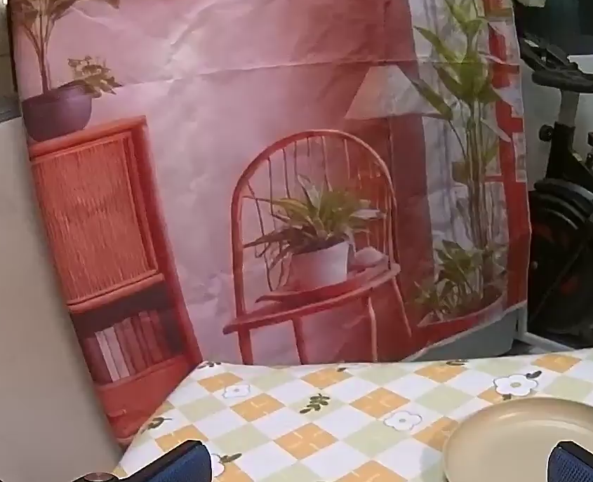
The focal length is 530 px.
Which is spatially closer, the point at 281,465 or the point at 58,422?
the point at 281,465

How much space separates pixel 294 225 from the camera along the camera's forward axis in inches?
43.00

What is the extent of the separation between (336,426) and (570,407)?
27.1 cm

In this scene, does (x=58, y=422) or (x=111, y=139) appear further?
(x=58, y=422)

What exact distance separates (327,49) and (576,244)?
0.931 metres

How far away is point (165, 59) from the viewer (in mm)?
908

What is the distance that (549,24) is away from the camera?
1.767 meters

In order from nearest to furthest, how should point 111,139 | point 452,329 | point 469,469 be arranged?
point 469,469, point 111,139, point 452,329

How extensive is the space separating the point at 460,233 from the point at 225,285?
660mm

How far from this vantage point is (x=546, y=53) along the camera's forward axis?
4.639 ft

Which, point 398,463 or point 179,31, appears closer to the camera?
point 398,463

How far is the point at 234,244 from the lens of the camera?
103.0 cm

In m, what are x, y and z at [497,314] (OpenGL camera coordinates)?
(0.594, -0.211, -1.464)

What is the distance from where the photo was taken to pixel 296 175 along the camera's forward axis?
1077 millimetres

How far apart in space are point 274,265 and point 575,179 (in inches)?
37.69

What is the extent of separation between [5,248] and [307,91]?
0.742 meters

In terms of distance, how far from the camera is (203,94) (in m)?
0.953

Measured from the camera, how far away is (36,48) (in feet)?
2.576

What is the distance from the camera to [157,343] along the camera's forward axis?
96.2 cm

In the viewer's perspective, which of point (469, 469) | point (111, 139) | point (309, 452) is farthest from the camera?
point (111, 139)

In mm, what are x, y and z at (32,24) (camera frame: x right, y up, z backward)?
(-465, 386, -775)

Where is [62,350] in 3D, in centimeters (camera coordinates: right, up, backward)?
(-56.2, -23.6, -114.2)

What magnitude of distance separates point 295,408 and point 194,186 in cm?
49.1
